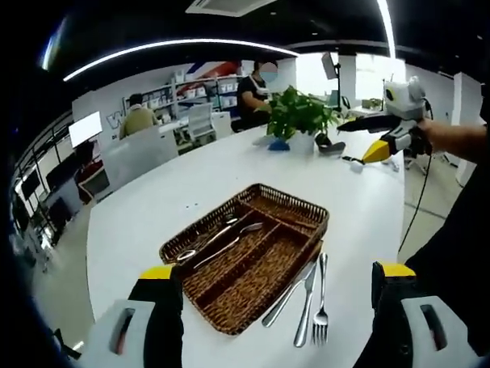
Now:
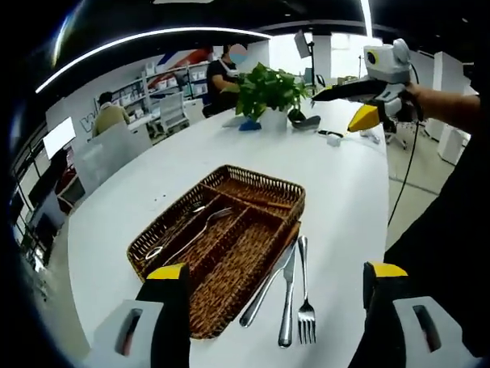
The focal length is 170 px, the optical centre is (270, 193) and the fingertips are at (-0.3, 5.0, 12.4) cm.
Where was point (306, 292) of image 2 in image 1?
[323, 301]
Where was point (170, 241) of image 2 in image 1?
[204, 246]
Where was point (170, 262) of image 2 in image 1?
[202, 265]
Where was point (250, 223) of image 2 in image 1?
[279, 238]
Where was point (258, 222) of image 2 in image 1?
[286, 237]
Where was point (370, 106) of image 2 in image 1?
[383, 141]
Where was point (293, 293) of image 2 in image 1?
[311, 301]
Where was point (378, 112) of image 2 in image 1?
[389, 147]
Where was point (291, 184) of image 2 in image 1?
[317, 207]
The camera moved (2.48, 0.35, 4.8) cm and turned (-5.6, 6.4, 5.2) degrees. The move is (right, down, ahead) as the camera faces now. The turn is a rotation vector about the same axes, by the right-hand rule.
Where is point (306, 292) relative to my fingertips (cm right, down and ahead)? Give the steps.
Same point in image 1: (323, 301)
Lens distortion: too large to triangulate
Estimated depth: about 23.7 cm
Right of the camera: about 5.8 cm
Down from the camera: about 15.9 cm
Offset = (right, down, depth) - fingertips = (5.8, 15.9, 23.7) - (-0.3, 5.0, 12.4) = (6.1, 10.9, 11.3) cm
Between the fingers? no
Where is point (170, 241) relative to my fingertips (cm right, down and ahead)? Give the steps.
Same point in image 1: (204, 246)
Lens distortion: too large to triangulate
Estimated depth: about 28.1 cm
Right of the camera: about -19.5 cm
Down from the camera: about 9.3 cm
Offset = (right, down, depth) - fingertips = (-19.5, 9.3, 28.1) - (-0.3, 5.0, 12.4) = (-19.2, 4.3, 15.7) cm
Between the fingers? no
